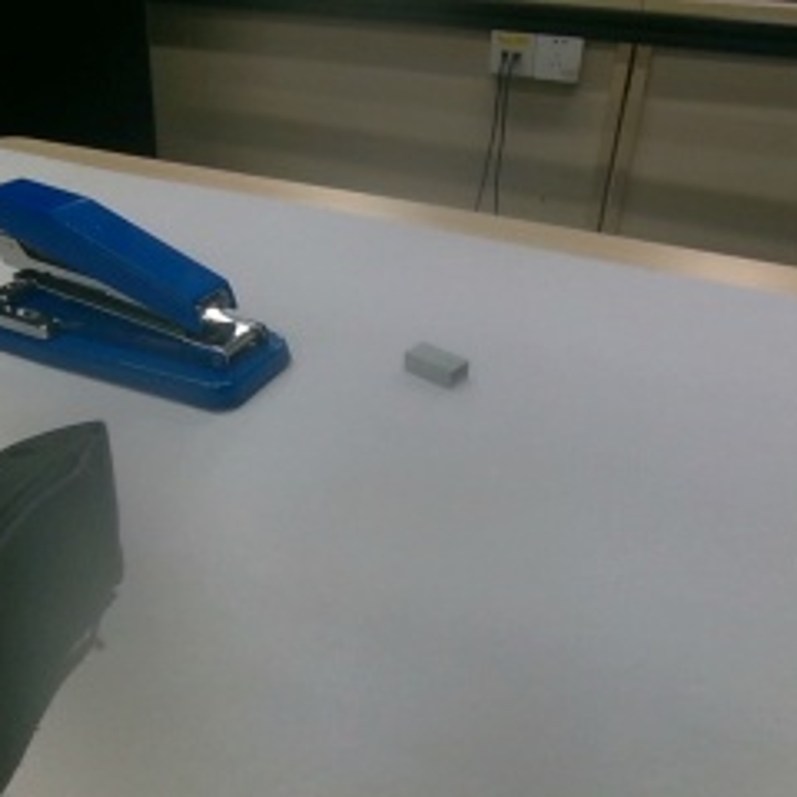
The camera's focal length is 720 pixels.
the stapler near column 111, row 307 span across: 59 millimetres.
